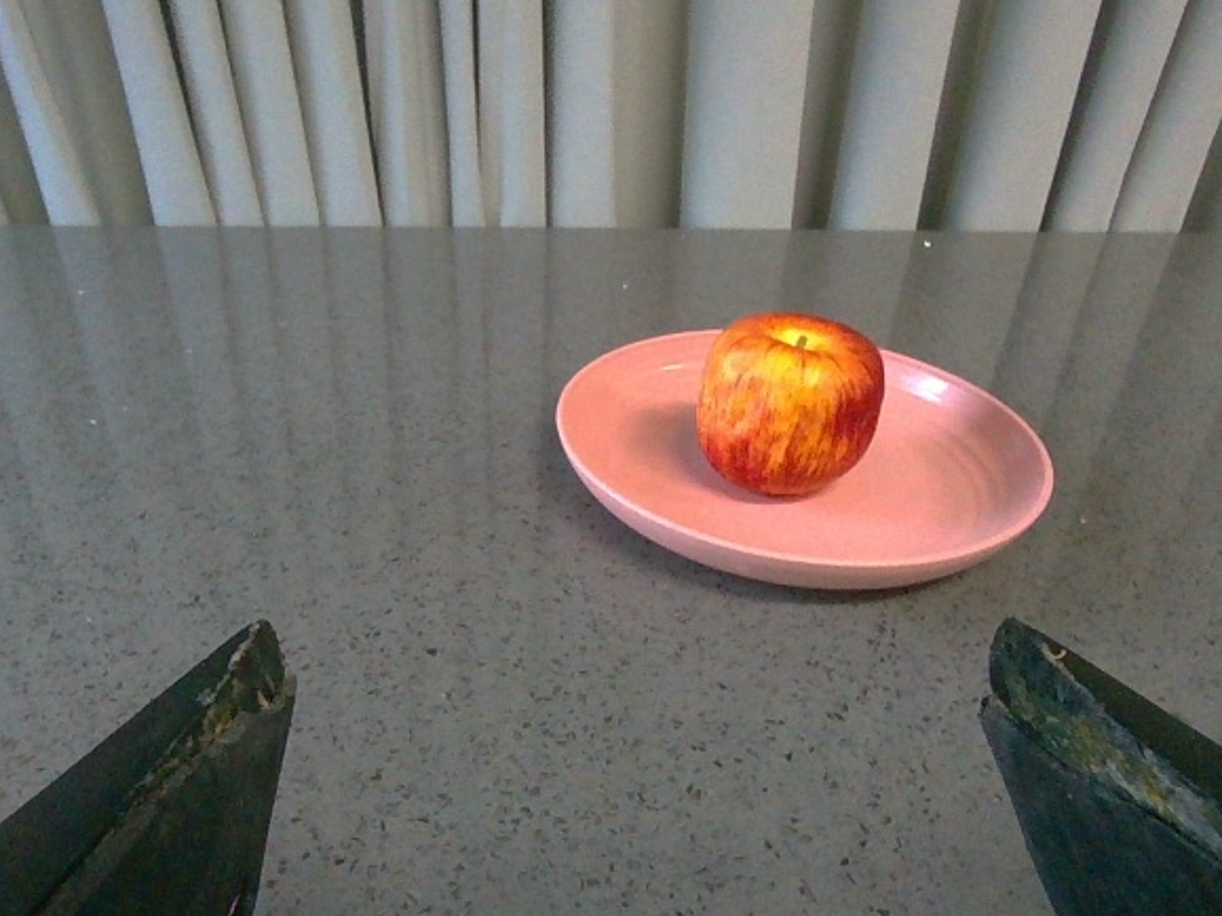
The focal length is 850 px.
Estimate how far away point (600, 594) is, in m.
0.291
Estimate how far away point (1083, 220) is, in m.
0.717
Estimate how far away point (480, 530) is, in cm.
32.5
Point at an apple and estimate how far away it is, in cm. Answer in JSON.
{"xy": [792, 380], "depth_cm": 30.1}
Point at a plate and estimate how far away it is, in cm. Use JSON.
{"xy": [952, 480], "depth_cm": 34.8}
